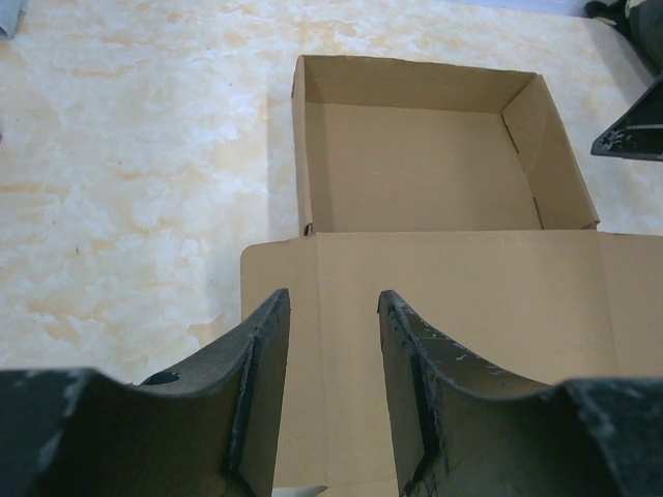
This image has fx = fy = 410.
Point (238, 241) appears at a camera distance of 36.0 centimetres.
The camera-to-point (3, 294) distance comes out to 31.0 centimetres.
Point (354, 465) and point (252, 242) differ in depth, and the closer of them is point (354, 465).
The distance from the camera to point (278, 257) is 29.8 centimetres.
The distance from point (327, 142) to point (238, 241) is 14.4 centimetres.
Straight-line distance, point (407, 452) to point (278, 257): 21.5 centimetres.
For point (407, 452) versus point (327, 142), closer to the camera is point (407, 452).
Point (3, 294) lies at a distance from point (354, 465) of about 29.4 centimetres.
